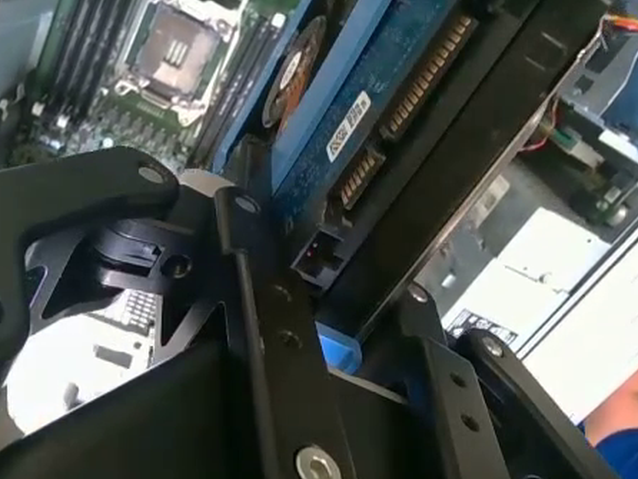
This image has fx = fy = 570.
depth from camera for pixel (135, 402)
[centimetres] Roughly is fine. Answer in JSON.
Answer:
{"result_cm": 7}
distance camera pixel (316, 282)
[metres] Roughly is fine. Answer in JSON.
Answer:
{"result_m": 0.12}
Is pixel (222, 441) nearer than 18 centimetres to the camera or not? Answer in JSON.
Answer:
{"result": true}
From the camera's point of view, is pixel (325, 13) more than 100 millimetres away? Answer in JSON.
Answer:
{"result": true}
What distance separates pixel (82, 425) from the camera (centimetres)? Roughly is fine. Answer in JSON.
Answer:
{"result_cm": 6}
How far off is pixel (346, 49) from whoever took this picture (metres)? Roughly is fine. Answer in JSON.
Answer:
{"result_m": 0.13}
